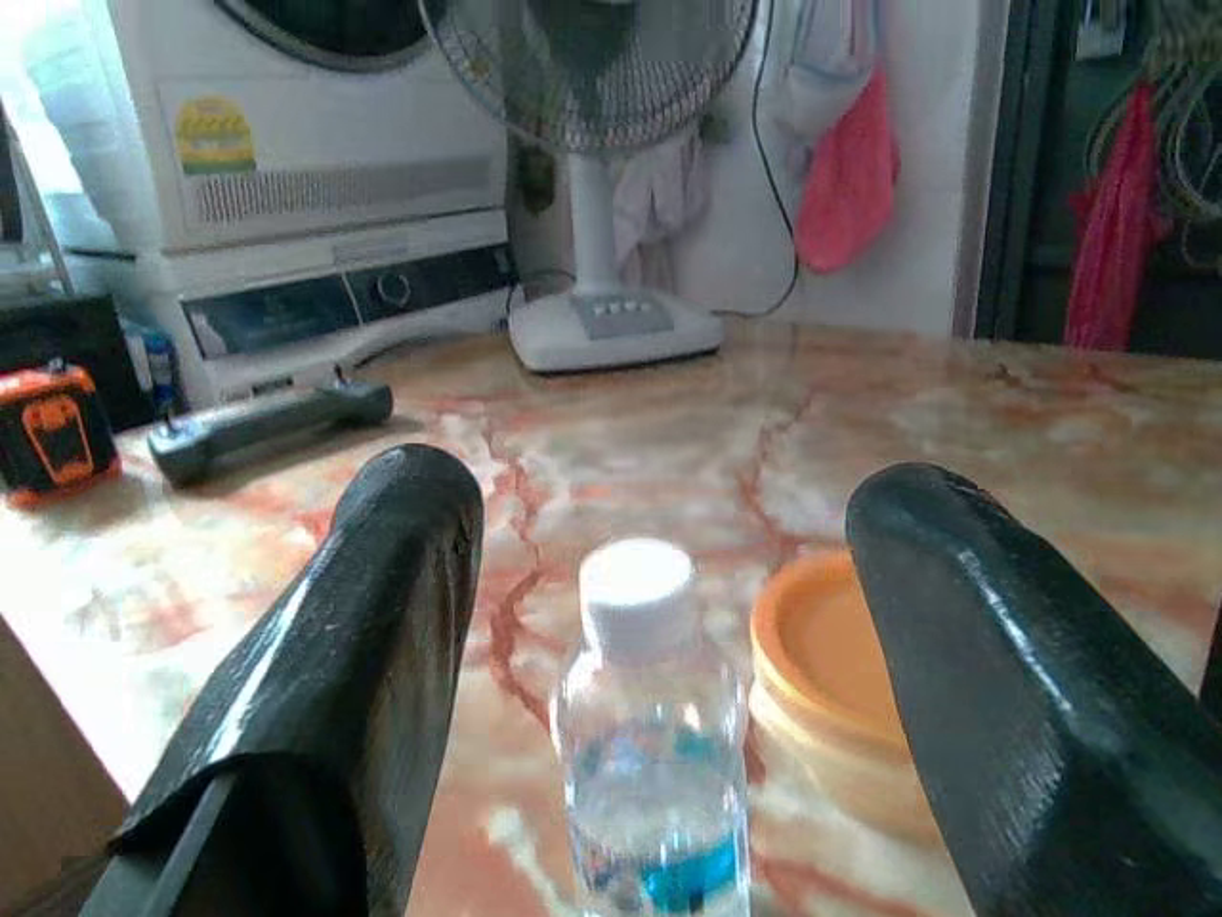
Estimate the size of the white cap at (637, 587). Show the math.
Physical size ≈ 3.2 cm
Endpoints: (634, 539), (643, 661)
Size in pixels = √((643 − 634)² + (661 − 539)²) = 122 px
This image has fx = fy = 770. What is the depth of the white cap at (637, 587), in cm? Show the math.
Depth = focal length × physical size / size in pixels = 770 × 3.2 / 122 = 20.2 cm
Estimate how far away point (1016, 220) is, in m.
1.02
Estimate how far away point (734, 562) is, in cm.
45.5
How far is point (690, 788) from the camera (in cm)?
20.0
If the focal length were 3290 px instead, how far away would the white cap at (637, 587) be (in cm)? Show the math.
Depth = focal length × physical size / size in pixels = 3290 × 3.2 / 122 = 86.3 cm
